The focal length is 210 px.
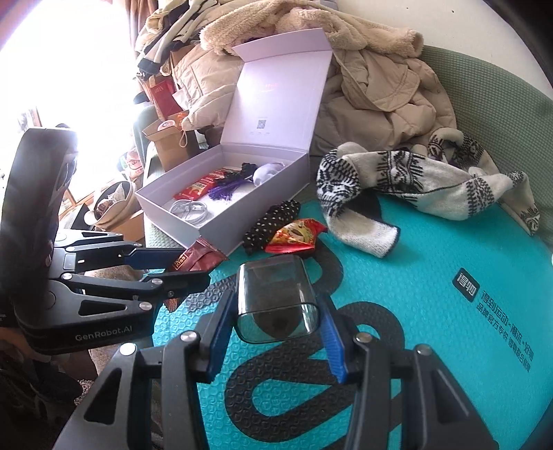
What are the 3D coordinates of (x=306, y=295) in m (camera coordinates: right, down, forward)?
(0.016, 0.028, 0.104)

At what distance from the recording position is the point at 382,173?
27.7 centimetres

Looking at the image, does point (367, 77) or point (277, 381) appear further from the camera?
point (367, 77)

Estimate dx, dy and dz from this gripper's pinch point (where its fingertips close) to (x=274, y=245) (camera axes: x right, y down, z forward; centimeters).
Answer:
(-0.1, -3.0, 9.7)

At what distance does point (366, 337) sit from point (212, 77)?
600 millimetres

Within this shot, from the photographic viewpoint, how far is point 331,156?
281 mm

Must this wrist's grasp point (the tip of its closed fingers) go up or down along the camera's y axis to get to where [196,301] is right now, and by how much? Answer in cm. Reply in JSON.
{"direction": "down", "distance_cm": 3.0}

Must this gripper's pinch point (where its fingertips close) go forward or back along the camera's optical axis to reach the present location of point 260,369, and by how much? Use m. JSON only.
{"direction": "forward", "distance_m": 0.027}

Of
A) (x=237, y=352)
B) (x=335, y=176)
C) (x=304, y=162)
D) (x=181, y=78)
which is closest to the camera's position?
(x=237, y=352)

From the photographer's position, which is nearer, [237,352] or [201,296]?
[237,352]

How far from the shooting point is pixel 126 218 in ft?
1.960

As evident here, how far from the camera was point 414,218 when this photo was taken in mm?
257

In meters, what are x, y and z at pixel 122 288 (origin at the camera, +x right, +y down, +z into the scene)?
(-0.083, 0.027, 0.093)

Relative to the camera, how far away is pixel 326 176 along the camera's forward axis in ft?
0.905

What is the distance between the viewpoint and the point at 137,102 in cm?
94.7

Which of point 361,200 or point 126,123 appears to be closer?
point 361,200

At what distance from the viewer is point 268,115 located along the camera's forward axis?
35.1 centimetres

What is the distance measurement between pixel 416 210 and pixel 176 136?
532 mm

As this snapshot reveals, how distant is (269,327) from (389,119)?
473 millimetres

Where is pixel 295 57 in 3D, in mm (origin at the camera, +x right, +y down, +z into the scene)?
(41, -357, 304)

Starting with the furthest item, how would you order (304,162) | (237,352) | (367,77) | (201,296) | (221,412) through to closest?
(367,77)
(304,162)
(201,296)
(237,352)
(221,412)

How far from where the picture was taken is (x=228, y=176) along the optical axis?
0.357m

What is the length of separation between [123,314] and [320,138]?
45.7 centimetres

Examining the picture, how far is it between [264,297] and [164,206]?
34.1cm

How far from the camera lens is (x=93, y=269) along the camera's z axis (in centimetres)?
12.1

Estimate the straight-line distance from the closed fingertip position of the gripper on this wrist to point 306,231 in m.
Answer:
0.116

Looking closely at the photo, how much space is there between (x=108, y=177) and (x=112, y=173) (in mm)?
90
